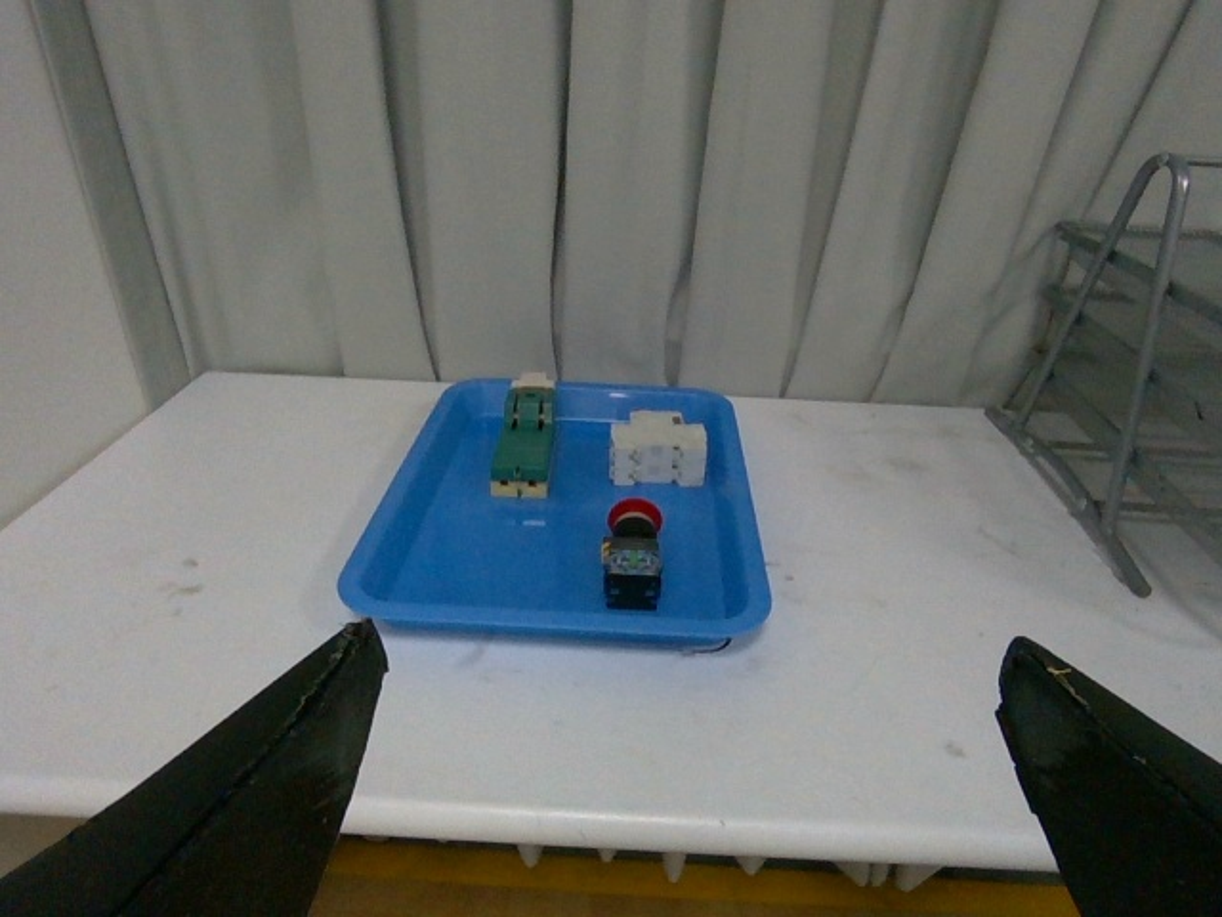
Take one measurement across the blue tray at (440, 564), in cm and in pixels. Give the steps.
Physical size ≈ 25.7 cm
Edge pixels: (383, 496), (757, 525)
Size in pixels = √((757 − 383)² + (525 − 496)²) = 375 px
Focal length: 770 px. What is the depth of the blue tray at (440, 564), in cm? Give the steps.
Distance from the camera = focal length × physical size / size in pixels = 770 × 25.7 / 375 = 52.8 cm
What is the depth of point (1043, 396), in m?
0.688
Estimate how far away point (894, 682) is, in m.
0.440
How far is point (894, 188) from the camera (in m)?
0.630
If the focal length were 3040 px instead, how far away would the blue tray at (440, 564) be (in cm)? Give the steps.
Distance from the camera = focal length × physical size / size in pixels = 3040 × 25.7 / 375 = 208.3 cm
